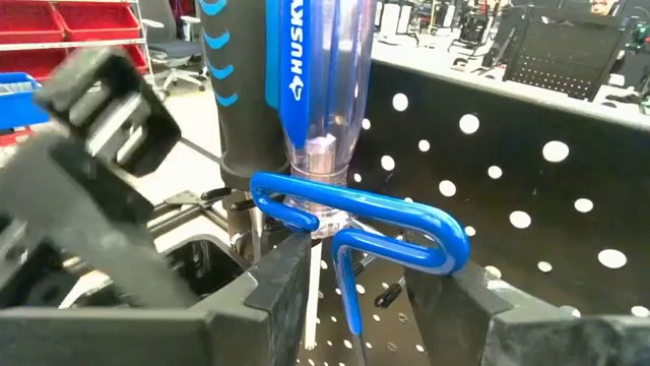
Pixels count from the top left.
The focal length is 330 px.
> Is the peg board at (533, 168) on the left or right of the gripper as seen in the photo?
right
> what is distance of the peg board at (533, 168) to the camera
(in cm) Just the number.
12.6
